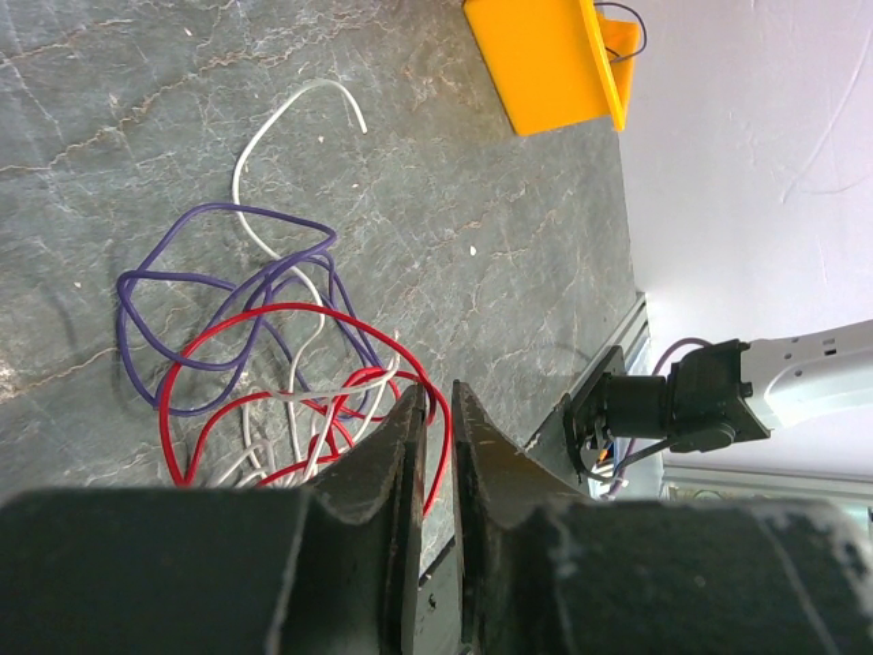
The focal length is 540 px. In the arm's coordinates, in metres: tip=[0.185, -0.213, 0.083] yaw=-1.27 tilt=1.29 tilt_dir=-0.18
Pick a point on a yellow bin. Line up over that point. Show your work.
Yellow bin: pixel (543, 47)
Where the gripper would land: (254, 402)
Error right in the picture ≈ 0.164 m
Error up in the picture ≈ 0.222 m
Picture right, in the arm's axes = (cos(yaw), sin(yaw)) = (cos(-1.27), sin(-1.27)) = (0.296, -0.955)
Picture up, in the arm's axes = (-sin(yaw), cos(yaw)) = (0.955, 0.296)
Move = error right * picture right + error up * picture up = 0.164 * (0.296, -0.955) + 0.222 * (0.955, 0.296) = (0.261, -0.091) m
New position = tip + move = (0.185, -0.213) + (0.261, -0.091) = (0.446, -0.304) m
Distance to move = sqrt(0.261^2 + (-0.091)^2) = 0.276 m
Lined up to begin with (within 0.02 m)? 0.276 >= 0.02, so no
